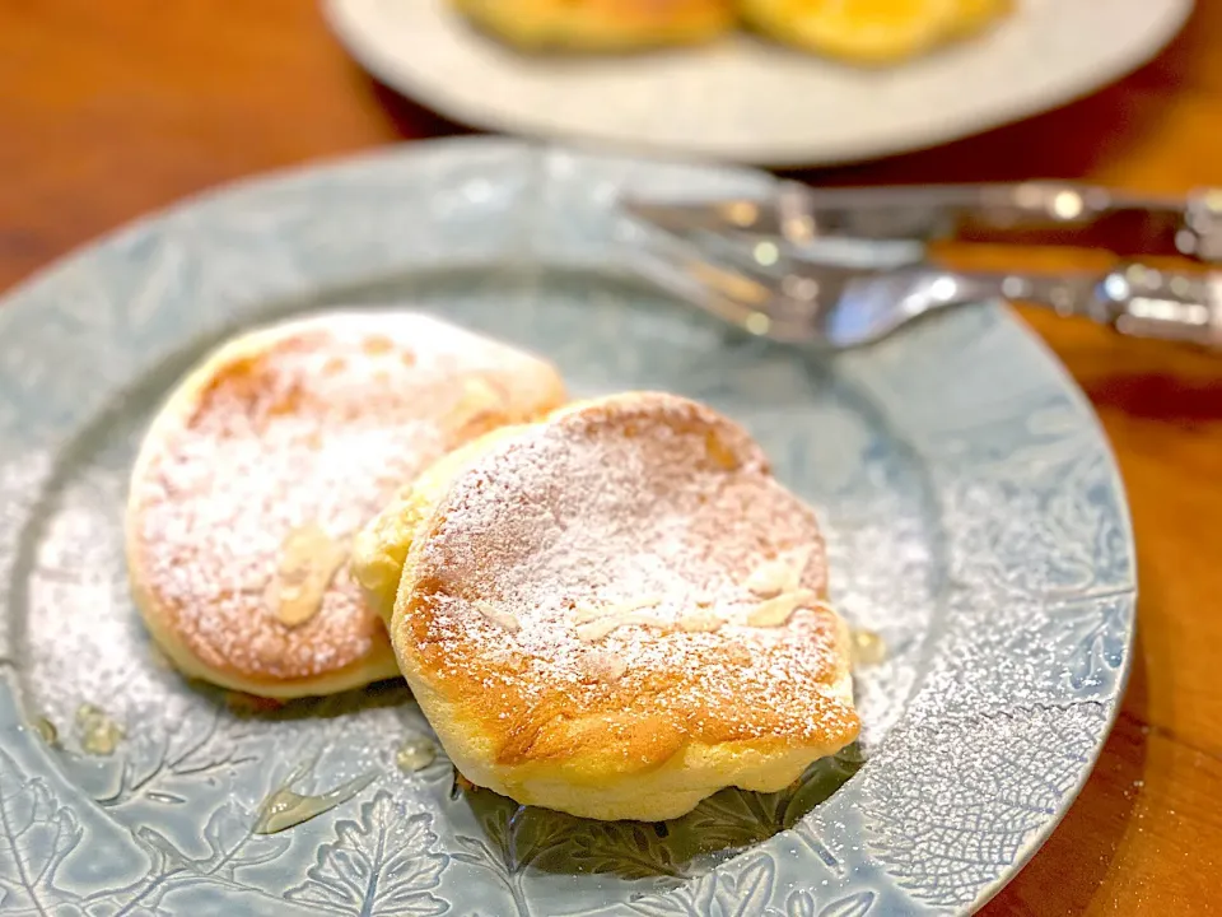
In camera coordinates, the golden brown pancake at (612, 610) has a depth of 13 in.
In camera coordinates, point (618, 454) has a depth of 14 in.
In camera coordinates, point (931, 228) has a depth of 18 in.
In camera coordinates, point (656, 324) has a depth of 18 in.
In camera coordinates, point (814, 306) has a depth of 18 in.
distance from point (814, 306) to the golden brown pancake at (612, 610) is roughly 5 in
